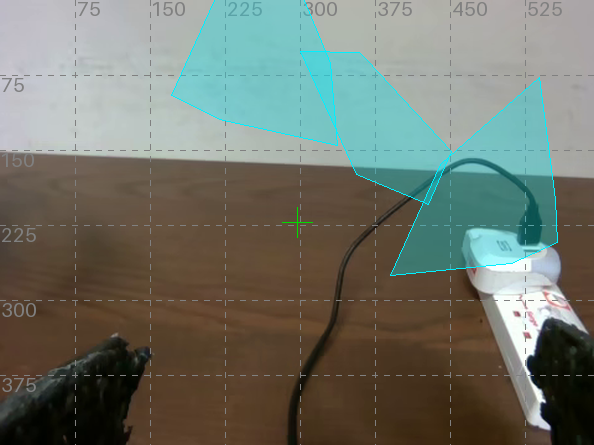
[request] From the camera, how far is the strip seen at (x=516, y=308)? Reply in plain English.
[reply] 31.5 centimeters or so.
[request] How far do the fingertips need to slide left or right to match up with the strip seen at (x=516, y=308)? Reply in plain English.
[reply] 15.3 centimeters right, more or less.
